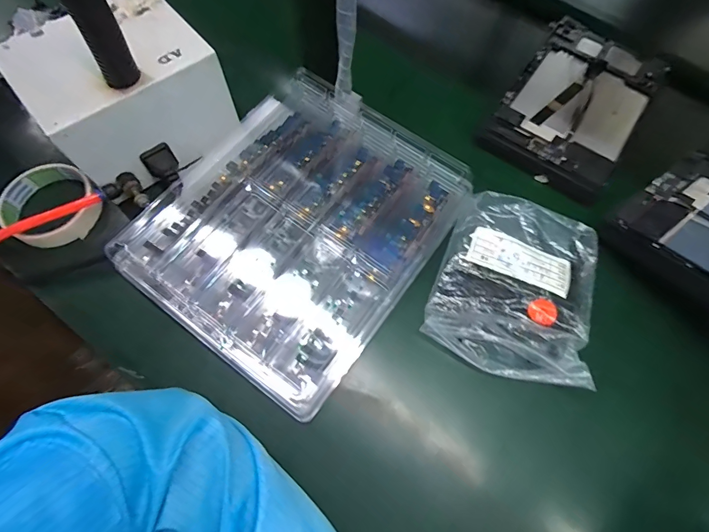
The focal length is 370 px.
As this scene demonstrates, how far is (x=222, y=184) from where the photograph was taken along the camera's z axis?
36.6cm

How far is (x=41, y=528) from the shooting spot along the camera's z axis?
17.6cm

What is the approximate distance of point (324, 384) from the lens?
30.5cm

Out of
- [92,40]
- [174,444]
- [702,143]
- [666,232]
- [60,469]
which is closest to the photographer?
[60,469]

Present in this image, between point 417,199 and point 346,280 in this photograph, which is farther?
point 417,199

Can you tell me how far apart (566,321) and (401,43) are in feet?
2.254

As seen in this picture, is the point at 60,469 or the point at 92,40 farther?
the point at 92,40

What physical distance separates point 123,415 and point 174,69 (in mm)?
278

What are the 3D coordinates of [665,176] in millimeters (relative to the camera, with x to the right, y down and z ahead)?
(315, -91, 377)

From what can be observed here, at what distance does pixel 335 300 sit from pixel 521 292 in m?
0.176

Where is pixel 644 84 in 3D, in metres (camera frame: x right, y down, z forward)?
(0.350, -0.219, 0.449)

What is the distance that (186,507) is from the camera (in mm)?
235

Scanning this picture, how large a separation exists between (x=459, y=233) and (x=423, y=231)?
0.135ft

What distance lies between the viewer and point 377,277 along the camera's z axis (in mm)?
339

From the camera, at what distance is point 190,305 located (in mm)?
312

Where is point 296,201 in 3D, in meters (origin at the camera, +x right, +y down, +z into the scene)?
(-0.056, -0.062, 0.358)

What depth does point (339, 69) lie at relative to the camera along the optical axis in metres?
0.374

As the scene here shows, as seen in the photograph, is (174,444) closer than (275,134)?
Yes

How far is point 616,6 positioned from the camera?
0.901 metres

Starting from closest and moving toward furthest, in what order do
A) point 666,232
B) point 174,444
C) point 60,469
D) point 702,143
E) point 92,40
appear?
point 60,469
point 174,444
point 92,40
point 666,232
point 702,143

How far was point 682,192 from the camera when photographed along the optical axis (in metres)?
0.366

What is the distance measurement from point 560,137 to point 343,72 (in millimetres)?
250

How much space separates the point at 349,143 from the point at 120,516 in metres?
0.343
